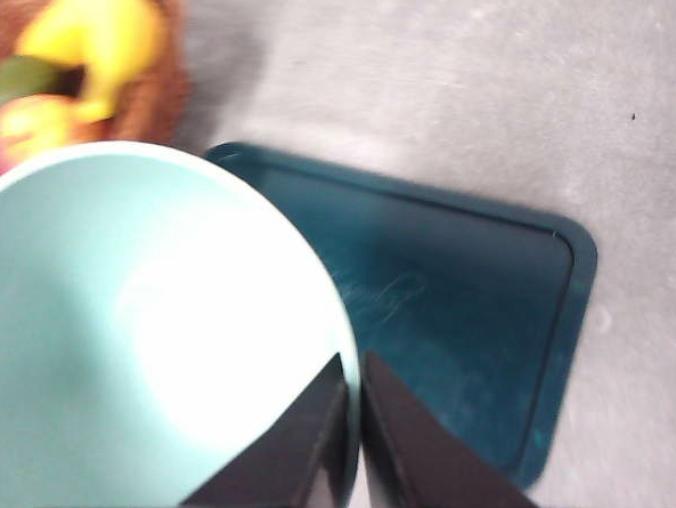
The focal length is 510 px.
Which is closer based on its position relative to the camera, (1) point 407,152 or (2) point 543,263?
(2) point 543,263

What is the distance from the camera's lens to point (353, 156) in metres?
0.348

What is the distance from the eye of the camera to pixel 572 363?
0.923ft

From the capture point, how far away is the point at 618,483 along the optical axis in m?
0.262

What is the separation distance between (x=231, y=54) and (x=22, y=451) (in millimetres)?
321

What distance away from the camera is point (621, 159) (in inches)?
11.85

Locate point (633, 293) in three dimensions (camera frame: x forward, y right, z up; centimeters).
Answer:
(28.2, 16.3, -2.2)

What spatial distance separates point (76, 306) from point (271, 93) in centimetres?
25.1

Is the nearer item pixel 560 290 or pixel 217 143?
pixel 560 290

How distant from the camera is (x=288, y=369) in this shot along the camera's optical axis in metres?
0.163

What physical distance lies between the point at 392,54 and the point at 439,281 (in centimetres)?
16.7

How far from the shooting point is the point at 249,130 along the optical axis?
376mm

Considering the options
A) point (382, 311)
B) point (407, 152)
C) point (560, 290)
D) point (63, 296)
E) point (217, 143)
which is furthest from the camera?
point (217, 143)

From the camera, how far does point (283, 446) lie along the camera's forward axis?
8.1 cm

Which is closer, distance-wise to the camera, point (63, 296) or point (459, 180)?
point (63, 296)

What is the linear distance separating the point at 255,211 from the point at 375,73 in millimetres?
272

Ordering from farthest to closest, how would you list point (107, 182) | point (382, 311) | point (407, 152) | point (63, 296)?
1. point (407, 152)
2. point (382, 311)
3. point (63, 296)
4. point (107, 182)

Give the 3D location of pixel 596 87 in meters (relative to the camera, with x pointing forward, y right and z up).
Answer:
(0.315, 0.161, 0.104)

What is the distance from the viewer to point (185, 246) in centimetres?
16.5

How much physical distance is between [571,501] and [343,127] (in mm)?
262

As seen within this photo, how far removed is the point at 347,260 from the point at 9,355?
20.1 centimetres

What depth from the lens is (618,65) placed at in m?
0.315

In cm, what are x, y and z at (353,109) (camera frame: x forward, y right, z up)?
(35.7, 1.1, 10.1)
